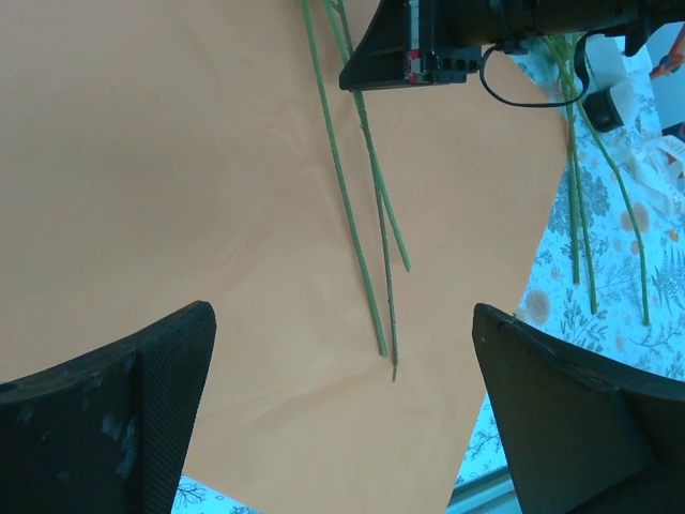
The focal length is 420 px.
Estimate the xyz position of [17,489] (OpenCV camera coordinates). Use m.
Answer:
(-0.049, 0.036, 0.064)

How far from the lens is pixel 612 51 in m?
0.58

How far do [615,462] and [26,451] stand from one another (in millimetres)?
95

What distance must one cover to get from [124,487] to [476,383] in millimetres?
375

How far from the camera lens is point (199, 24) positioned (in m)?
0.34

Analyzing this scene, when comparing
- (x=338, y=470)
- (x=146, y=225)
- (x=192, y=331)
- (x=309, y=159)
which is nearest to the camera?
(x=192, y=331)

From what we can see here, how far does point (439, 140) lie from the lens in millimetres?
440

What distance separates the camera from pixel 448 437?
0.38 m

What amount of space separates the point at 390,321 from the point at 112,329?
219 millimetres

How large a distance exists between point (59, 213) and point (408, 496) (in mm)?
345

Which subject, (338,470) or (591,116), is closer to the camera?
(338,470)

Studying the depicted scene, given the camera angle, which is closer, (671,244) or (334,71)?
(334,71)

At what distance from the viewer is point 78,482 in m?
0.07

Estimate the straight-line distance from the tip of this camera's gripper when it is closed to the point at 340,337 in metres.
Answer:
0.20

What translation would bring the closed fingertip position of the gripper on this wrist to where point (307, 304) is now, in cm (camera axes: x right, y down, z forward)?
(-2.6, 1.9, 19.1)

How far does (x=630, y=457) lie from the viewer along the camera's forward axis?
0.219ft

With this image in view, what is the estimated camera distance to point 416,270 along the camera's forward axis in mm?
398

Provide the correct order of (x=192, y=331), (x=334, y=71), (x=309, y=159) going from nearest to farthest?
(x=192, y=331) → (x=309, y=159) → (x=334, y=71)

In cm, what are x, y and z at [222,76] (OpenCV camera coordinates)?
(-9.4, -14.7, 33.8)

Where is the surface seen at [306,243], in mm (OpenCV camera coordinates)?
(-26, -12, 349)

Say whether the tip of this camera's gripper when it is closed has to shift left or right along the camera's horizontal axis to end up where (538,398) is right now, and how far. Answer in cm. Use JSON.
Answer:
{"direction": "right", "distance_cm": 4.6}

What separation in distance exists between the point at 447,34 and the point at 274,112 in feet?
0.50

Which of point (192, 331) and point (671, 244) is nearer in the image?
point (192, 331)

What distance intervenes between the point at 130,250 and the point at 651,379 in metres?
0.29

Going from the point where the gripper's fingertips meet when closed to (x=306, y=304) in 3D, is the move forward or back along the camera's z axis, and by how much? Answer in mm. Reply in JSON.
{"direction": "forward", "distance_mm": 190}

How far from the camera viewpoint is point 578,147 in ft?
1.84

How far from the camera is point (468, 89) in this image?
0.47m
